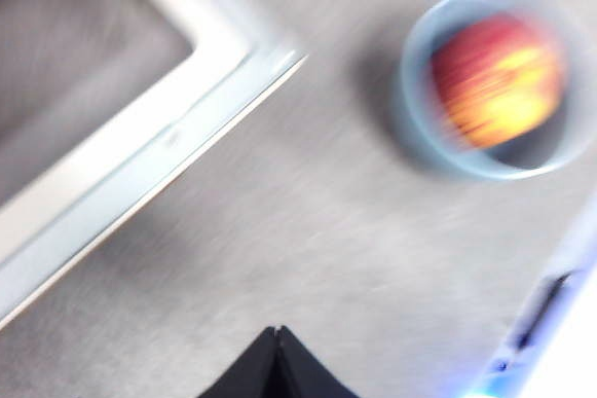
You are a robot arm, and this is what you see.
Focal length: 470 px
Gripper needs to face the blue bowl at (422, 123). What's the shift across and up/down (cm)?
8.8 to the right, 4.2 up
What two moves in the plane normal to the approach direction would put the TCP in line with the oven at (125, 196) (cm)?
7.6 to the left, 1.3 up
Which direction and how far sideways to align the fingertips with the apple at (496, 78) (cm)?
12.3 to the right
